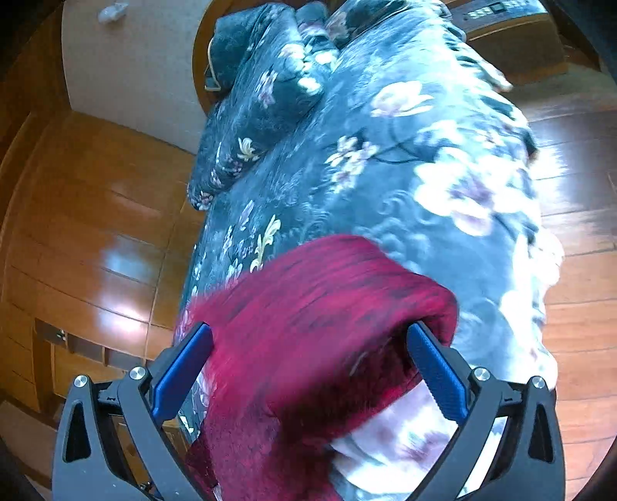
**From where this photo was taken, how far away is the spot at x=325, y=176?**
Around 410 mm.

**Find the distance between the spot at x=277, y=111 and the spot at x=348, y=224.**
They're about 420 mm apart.

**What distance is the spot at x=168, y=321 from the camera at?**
Estimated at 1939 mm.

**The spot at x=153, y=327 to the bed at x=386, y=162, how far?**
Around 2334 mm, point to point.

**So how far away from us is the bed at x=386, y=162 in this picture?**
299 mm.

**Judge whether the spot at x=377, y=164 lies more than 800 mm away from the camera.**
No.

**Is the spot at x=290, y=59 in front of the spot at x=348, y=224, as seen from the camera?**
No.

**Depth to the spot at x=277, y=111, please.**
Looks like 535 mm.

